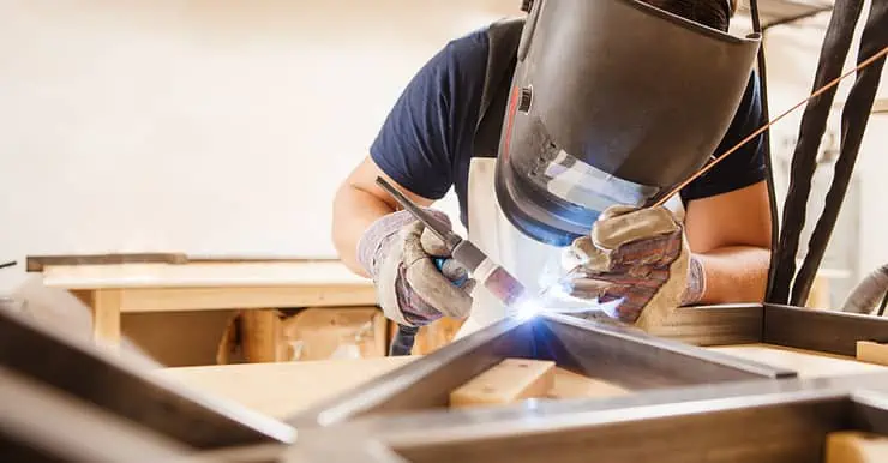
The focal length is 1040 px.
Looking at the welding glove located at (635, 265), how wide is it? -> Measured across, the welding glove located at (635, 265) comes to 0.14 meters.
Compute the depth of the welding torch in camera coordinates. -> The distance between the lens and the welding torch is 1.36 meters.
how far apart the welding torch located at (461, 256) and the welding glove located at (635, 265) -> Straight-line distance, the welding torch located at (461, 256) to the welding glove located at (635, 265): 0.22 meters.
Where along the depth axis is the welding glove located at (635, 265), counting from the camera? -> The welding glove located at (635, 265) lies at roughly 1.31 meters from the camera.
